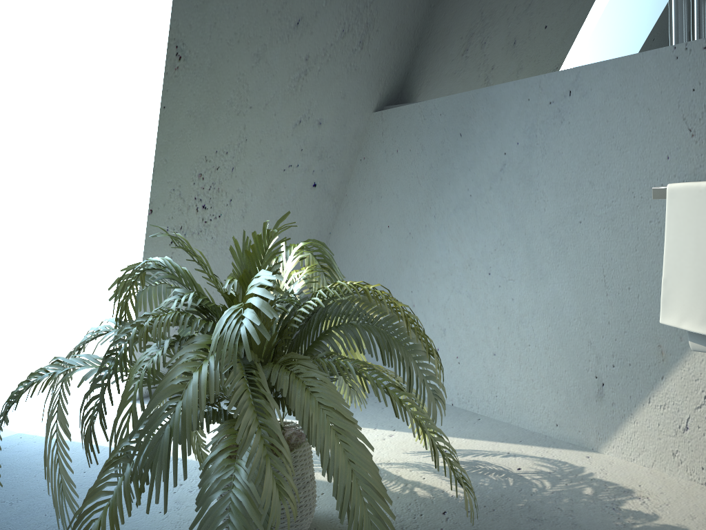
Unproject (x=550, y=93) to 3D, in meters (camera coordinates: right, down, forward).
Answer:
(0.62, -0.54, 1.93)

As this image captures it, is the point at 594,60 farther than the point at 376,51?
No

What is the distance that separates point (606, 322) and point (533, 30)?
3.30 feet

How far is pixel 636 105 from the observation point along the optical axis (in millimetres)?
1725

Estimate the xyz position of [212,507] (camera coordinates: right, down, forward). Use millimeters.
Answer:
(-259, 448, 1130)

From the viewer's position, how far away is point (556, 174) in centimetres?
196

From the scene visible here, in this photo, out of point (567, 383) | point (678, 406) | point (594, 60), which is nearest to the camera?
point (678, 406)

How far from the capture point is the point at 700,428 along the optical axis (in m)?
1.73

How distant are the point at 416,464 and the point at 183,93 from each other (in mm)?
1463

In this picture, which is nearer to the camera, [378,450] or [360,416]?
[378,450]

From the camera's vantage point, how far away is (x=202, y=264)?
1.61m

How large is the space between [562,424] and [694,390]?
0.48 metres

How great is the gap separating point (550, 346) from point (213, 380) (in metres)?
1.25

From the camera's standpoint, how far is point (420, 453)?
2.11 metres

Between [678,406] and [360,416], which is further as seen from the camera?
[360,416]

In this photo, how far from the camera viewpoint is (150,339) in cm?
151

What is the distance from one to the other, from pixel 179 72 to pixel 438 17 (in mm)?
1045

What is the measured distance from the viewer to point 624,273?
6.01ft

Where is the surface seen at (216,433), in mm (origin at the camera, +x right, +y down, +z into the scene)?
(-551, 676, 2461)

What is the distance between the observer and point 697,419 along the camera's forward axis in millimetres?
1730

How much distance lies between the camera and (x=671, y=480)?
179cm

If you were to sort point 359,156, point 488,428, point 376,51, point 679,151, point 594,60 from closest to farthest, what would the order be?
1. point 679,151
2. point 594,60
3. point 488,428
4. point 376,51
5. point 359,156

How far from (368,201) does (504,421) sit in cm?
109
